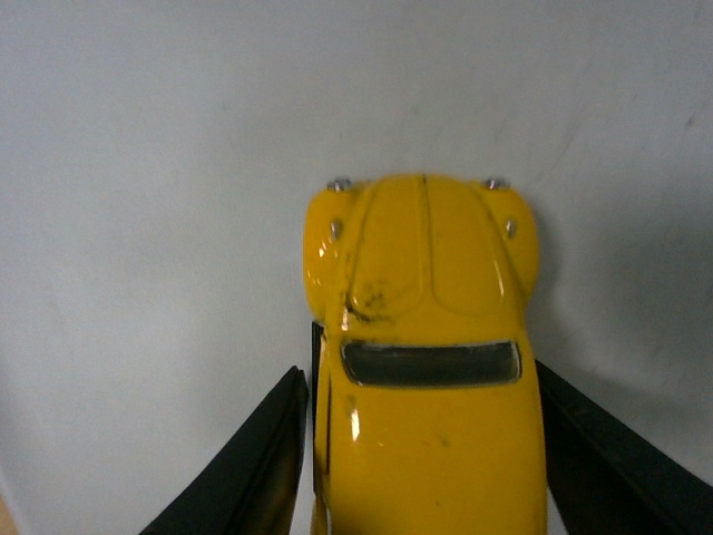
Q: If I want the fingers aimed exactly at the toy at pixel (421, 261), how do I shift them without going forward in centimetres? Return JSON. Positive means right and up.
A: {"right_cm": 0.4, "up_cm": 3.1}
